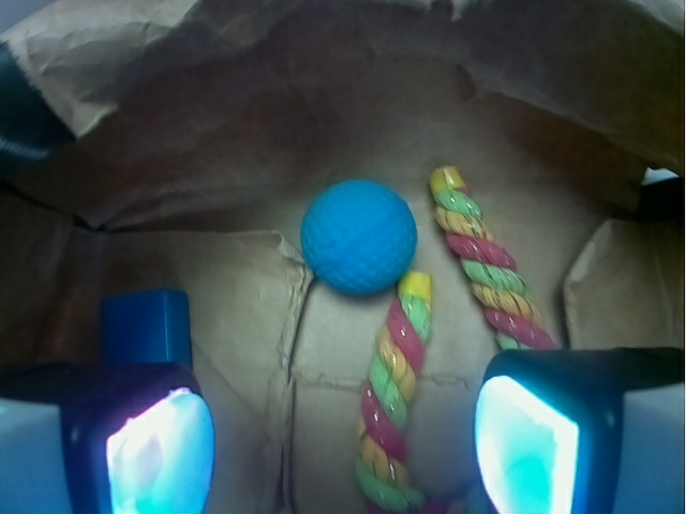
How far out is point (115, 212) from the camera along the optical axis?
0.140 metres

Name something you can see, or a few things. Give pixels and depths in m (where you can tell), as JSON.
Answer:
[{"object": "dark-blue rectangular block", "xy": [146, 327], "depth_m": 0.129}, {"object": "striped multicolour rope toy", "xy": [391, 395]}, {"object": "small teal-blue textured ball", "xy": [358, 237], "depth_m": 0.110}]

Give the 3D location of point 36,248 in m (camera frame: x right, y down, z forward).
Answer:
(-0.102, -0.005, 0.117)

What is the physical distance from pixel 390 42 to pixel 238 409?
0.137m

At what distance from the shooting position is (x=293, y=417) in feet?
0.426

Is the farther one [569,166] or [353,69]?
[569,166]

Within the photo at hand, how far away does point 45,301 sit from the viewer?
12.7 centimetres

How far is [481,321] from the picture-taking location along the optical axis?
135 millimetres

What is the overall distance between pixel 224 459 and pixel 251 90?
5.14 inches

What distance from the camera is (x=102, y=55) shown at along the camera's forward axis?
0.063 meters

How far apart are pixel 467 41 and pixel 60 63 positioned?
0.349 feet

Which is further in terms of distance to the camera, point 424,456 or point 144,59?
point 424,456

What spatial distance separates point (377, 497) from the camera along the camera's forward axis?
109 mm

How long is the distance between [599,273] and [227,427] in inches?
6.17

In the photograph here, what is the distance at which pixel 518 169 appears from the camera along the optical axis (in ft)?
0.477

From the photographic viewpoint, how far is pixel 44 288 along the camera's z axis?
4.92 inches

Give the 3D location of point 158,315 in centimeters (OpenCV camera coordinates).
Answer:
(-6.3, 2.0, 13.0)

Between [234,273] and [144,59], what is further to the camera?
[234,273]
